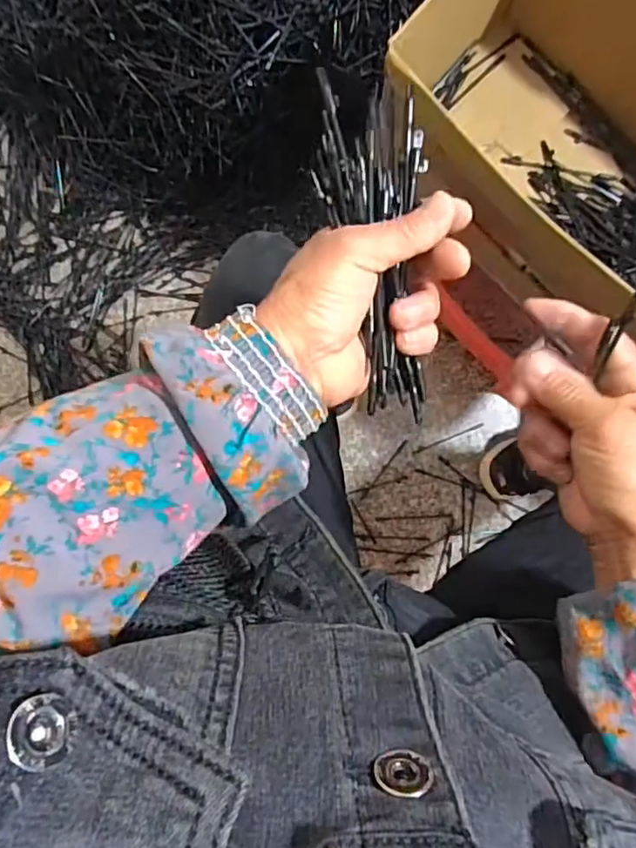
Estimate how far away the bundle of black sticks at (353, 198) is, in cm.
29.8
